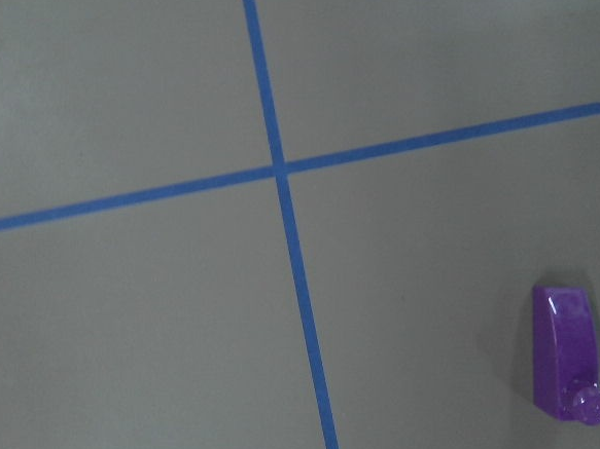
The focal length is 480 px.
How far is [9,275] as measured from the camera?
39.2 centimetres

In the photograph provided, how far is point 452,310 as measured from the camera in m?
0.39

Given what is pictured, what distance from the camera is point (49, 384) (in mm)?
387

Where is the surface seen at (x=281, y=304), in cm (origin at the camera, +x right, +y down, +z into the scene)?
(-1.5, 6.5, 38.8)

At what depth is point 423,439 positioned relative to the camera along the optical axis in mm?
380

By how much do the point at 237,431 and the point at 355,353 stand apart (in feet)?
0.37

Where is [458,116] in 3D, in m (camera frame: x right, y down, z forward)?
(0.130, -0.089, 0.395)

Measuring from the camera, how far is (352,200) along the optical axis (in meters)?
0.39

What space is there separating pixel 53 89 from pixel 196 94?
0.12 metres

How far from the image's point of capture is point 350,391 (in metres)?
0.38

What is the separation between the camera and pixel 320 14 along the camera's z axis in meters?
0.40

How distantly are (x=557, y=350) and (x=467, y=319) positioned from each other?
67 mm

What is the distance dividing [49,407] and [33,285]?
3.97 inches

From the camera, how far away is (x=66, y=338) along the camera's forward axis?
0.39m

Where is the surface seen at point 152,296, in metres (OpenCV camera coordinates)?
(-0.120, 0.059, 0.390)

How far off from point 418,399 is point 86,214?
30.9 centimetres

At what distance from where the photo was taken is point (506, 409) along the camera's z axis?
1.251 ft

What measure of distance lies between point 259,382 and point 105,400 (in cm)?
12.6
